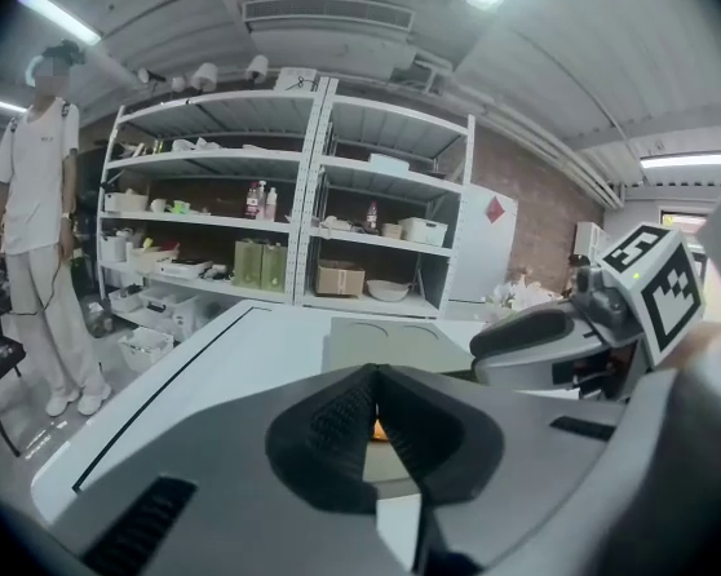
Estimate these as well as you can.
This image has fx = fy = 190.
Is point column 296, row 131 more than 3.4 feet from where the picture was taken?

Yep

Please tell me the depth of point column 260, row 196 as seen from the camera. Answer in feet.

Approximately 3.5 feet

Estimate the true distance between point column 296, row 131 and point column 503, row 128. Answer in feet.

Approximately 6.9 feet

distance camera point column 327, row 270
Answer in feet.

Approximately 3.7 feet

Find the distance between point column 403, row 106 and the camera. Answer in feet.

Approximately 4.7 feet

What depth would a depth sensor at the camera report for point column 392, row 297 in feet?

Approximately 4.3 feet

